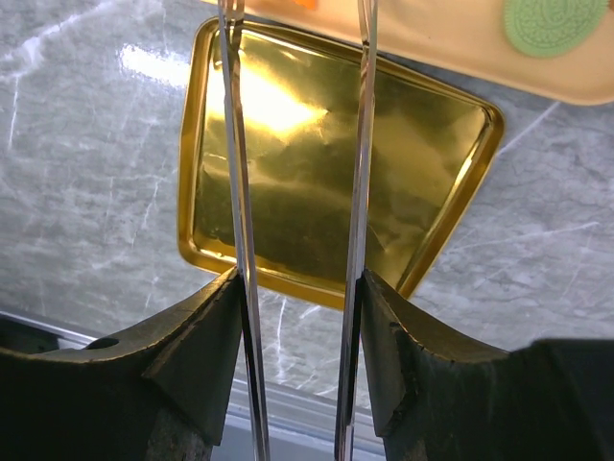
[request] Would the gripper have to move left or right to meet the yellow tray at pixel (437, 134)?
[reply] right
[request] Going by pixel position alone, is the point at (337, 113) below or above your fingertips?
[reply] above
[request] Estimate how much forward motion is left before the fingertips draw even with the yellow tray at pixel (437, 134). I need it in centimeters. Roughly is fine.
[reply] roughly 10 cm
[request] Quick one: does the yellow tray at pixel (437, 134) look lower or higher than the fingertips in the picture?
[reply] higher
